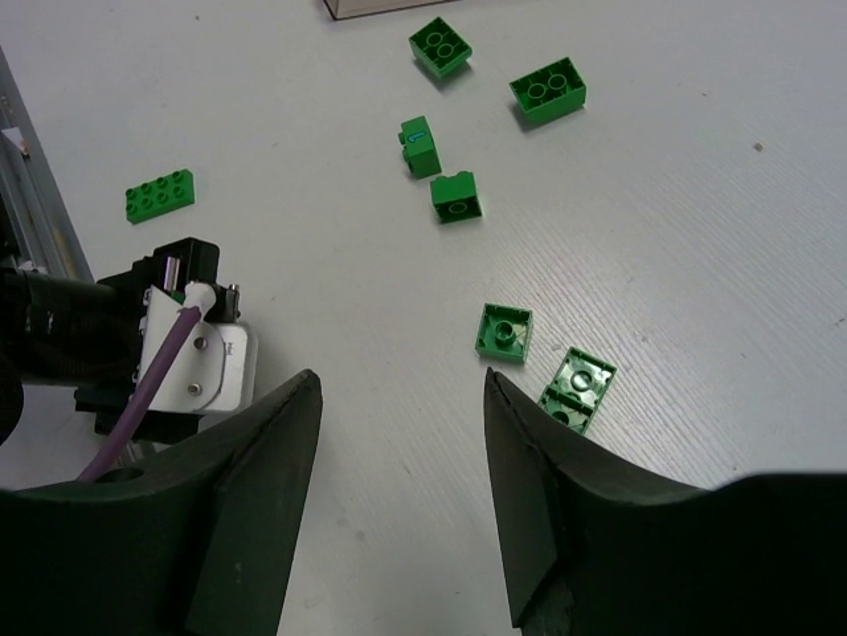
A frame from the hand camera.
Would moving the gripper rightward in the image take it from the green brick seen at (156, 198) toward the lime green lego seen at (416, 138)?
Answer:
Yes.
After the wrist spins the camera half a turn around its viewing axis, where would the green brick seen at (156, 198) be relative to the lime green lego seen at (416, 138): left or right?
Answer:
Right.
